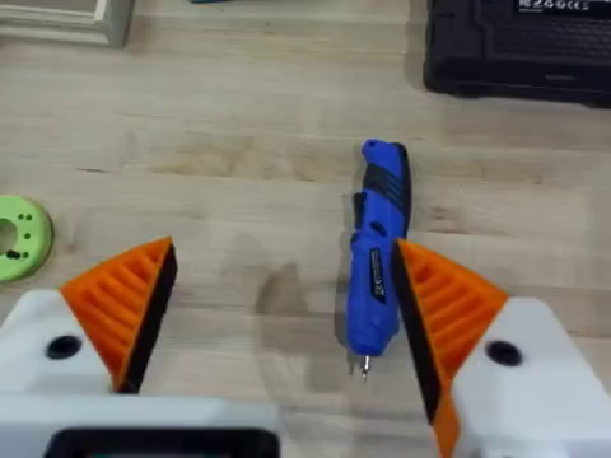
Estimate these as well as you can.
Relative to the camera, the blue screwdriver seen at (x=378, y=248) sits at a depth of 42.9 cm.
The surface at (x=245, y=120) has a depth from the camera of 49.1 cm.
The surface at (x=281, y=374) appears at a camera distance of 44.9 cm.
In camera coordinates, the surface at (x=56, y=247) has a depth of 46.6 cm.
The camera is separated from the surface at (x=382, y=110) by 49.5 cm.
